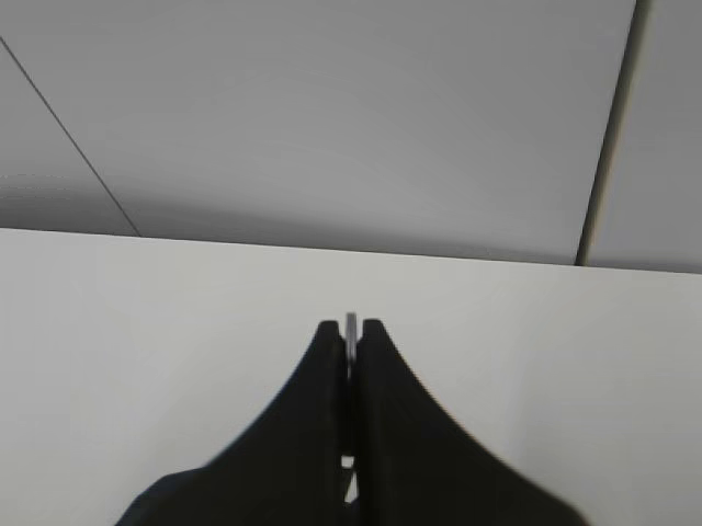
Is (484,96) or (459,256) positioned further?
(459,256)

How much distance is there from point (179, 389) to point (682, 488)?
30.4 centimetres

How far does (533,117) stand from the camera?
318 millimetres

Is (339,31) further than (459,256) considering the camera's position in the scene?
No

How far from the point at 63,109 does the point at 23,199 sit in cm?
17.5

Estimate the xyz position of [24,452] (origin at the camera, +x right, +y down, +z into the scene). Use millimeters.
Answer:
(-217, 138, 357)

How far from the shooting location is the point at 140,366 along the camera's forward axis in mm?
386

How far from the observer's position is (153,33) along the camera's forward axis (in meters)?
0.35

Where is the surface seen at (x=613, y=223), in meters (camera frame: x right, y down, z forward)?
(0.174, -0.014, 0.362)

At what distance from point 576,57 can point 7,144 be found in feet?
1.54

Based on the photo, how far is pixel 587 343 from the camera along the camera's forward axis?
0.34 metres

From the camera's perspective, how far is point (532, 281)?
0.38 meters

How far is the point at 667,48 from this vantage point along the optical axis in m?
0.27

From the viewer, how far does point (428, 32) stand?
0.30 metres

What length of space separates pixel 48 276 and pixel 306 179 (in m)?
0.24

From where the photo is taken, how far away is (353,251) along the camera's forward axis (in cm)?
46.8

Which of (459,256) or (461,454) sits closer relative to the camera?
(461,454)
